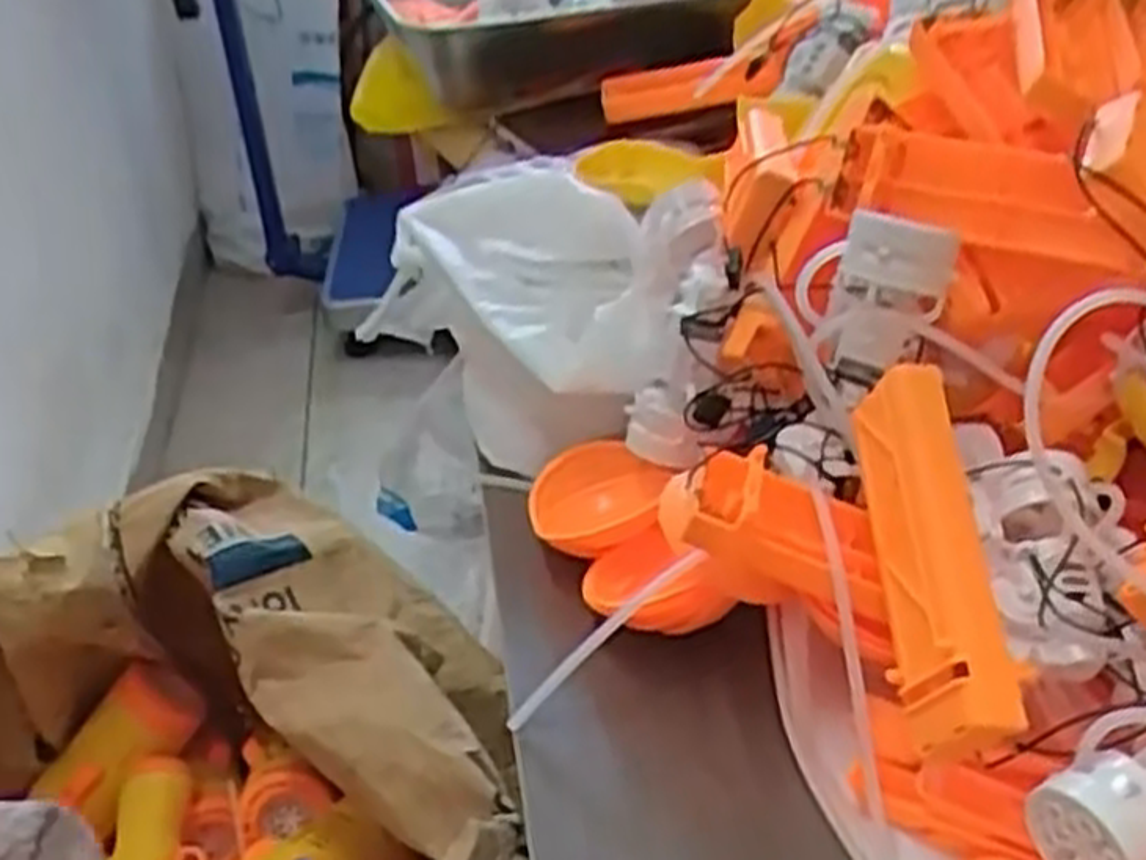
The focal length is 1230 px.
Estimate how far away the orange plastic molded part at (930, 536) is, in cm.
34.9
